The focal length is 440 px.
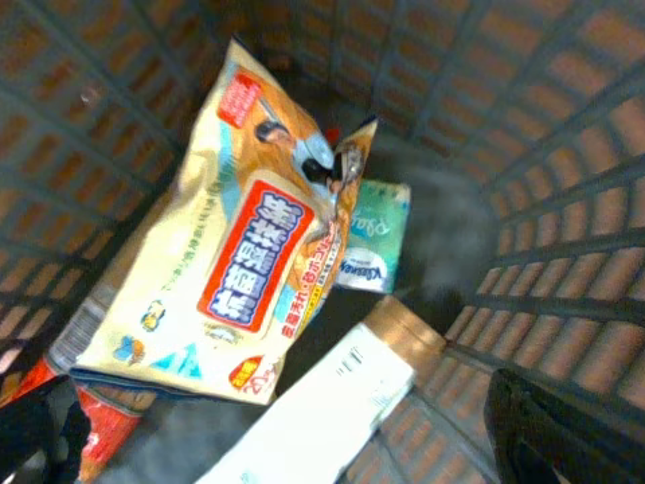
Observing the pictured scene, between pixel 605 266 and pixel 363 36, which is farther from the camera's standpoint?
pixel 363 36

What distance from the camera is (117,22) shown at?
220 mm

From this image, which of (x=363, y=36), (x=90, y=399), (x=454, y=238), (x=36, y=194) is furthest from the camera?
(x=454, y=238)

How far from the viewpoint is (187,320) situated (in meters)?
0.262

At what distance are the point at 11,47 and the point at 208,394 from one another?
0.217 m

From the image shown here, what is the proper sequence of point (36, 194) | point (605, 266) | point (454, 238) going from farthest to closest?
1. point (454, 238)
2. point (36, 194)
3. point (605, 266)

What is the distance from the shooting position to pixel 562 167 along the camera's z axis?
9.53 inches

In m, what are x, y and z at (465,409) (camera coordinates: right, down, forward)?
(0.070, 0.083, 0.221)

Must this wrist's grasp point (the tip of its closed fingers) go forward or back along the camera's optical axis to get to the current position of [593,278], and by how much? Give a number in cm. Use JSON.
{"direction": "forward", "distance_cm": 9.9}

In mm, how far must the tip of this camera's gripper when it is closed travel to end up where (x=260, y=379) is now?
198

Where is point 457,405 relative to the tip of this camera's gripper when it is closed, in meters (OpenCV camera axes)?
(0.078, 0.050, 0.134)

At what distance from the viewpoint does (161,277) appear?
0.261 metres

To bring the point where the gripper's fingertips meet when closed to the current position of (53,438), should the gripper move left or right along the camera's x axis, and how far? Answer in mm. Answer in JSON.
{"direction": "left", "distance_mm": 45}

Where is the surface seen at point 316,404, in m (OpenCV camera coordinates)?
(-0.004, 0.106, 0.285)

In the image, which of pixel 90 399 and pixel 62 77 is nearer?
pixel 62 77

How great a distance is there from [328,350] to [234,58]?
0.212 metres

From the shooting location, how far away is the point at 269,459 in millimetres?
284

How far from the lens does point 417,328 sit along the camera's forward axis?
0.279 metres

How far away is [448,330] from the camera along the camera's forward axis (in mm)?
318

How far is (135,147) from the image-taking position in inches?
11.26

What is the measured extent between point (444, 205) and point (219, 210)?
0.566ft

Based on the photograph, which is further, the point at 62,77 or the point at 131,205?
the point at 131,205

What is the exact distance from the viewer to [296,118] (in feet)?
0.933

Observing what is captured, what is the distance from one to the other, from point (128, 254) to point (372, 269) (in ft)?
0.564

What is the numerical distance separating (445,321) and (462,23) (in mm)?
195

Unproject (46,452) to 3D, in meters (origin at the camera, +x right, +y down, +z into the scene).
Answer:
(-0.054, 0.041, 0.081)

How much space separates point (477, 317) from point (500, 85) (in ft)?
0.446
